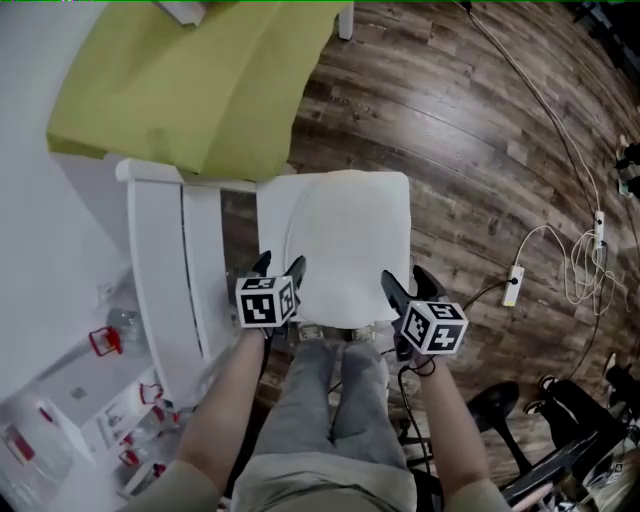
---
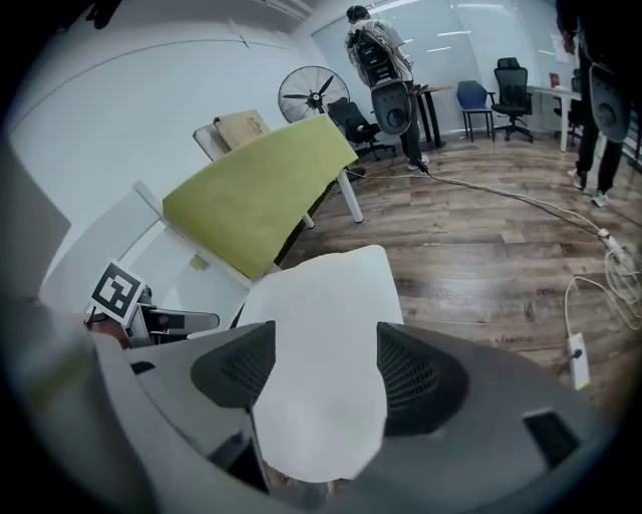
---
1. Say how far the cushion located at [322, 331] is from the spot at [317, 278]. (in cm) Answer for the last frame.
11.5 centimetres
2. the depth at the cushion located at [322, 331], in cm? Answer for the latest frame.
22.9 centimetres
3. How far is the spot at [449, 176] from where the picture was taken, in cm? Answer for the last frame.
100.4 centimetres
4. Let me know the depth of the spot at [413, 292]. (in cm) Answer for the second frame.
61.7 centimetres
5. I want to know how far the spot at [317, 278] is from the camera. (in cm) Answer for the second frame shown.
31.7 centimetres
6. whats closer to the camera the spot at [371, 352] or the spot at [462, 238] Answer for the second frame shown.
The spot at [371, 352]
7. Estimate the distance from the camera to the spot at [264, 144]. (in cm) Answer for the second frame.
42.4 centimetres
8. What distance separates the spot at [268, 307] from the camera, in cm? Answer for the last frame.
33.1 centimetres
